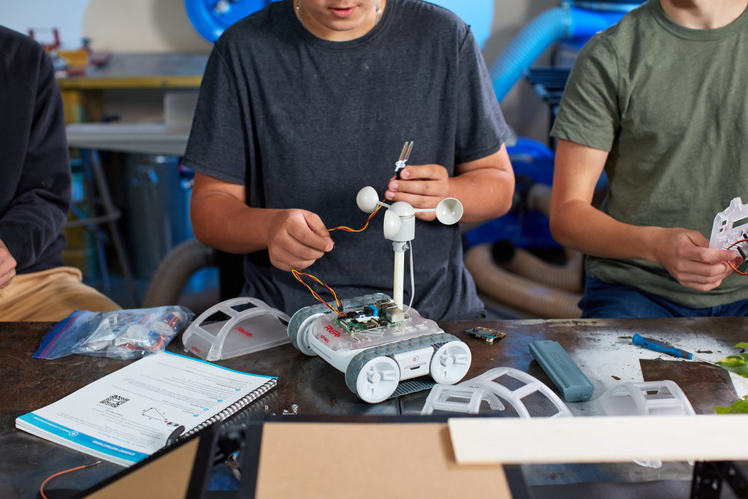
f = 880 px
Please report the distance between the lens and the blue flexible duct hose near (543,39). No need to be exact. roughly 9 ft
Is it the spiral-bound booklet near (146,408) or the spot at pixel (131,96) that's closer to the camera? the spiral-bound booklet near (146,408)
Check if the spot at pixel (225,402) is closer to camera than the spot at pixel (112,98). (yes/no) yes
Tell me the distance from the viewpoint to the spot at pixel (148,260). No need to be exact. roughly 10 ft
